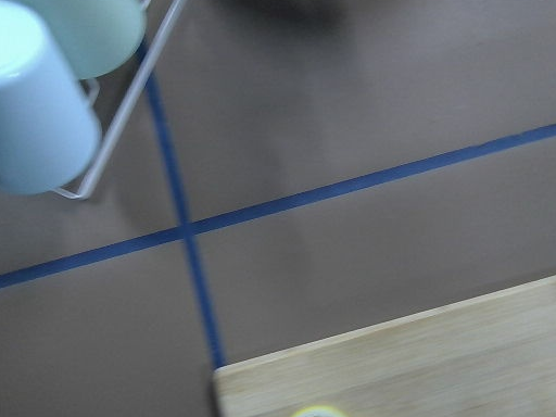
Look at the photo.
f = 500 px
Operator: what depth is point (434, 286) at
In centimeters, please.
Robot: 39.2 centimeters, roughly.
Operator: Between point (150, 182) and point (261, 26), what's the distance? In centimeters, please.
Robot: approx 15.4 centimeters
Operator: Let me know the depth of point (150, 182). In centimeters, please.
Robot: Depth: 39.5 centimeters.
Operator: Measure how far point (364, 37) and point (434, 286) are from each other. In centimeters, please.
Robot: I'd say 20.6 centimeters.
